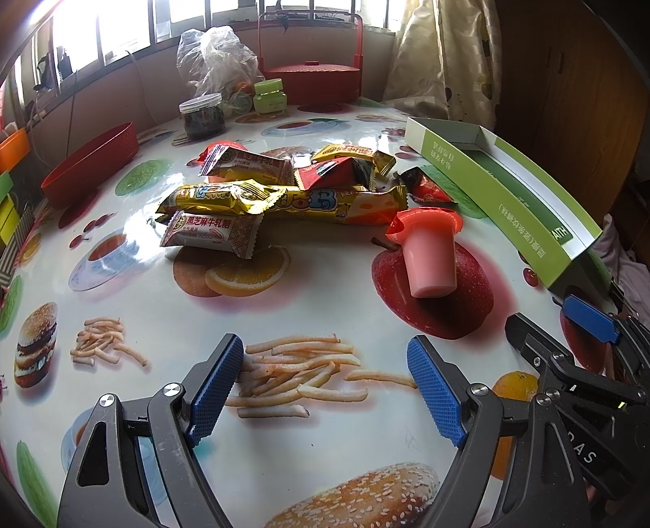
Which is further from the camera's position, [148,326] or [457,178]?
[457,178]

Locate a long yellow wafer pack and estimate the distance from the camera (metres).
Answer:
(317, 203), 0.161 metres

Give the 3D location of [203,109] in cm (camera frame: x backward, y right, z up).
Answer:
(-28.6, -18.0, 24.5)

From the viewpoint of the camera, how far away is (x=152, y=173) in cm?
24.6

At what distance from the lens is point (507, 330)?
120 mm

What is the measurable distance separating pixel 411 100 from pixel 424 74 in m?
0.149

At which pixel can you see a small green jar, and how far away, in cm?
[269,96], 33.2 cm

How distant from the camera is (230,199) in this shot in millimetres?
140

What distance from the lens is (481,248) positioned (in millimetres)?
165

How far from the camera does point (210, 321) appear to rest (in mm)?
128

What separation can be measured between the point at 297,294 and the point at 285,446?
82 mm

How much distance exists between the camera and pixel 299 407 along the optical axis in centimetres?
10.2

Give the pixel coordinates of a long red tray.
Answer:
(91, 163)

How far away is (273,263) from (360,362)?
0.080 meters

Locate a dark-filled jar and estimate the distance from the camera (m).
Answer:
(203,114), 0.290 m

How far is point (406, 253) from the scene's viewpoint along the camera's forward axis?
136 millimetres

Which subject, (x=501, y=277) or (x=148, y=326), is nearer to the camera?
(x=148, y=326)

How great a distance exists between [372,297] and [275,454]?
0.098 meters

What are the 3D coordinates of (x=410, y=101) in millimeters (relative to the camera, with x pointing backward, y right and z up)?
(-570, 256, 500)

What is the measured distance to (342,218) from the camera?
166 mm

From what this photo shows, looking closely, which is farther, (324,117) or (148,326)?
(324,117)

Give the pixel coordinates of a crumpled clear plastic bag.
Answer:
(215, 53)

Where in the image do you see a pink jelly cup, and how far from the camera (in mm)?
(430, 252), 125 mm
